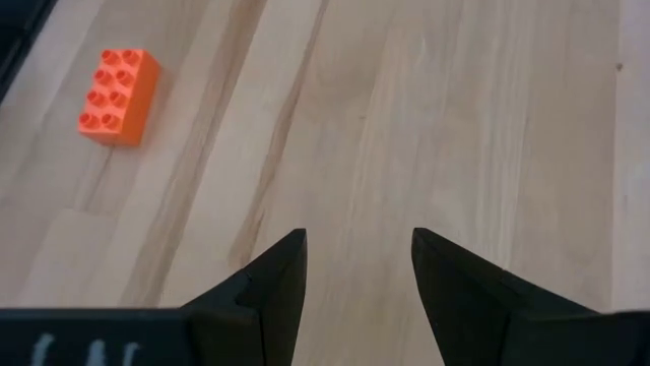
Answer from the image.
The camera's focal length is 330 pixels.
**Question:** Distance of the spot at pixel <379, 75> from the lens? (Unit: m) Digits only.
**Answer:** 0.212

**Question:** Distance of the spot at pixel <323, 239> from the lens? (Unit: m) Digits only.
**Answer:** 0.188

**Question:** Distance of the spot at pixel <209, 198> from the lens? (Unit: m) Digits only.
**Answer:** 0.204

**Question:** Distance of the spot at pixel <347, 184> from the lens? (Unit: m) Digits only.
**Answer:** 0.195

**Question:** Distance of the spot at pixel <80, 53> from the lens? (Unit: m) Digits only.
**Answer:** 0.251

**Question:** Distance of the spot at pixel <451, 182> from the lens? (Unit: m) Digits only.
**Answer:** 0.187

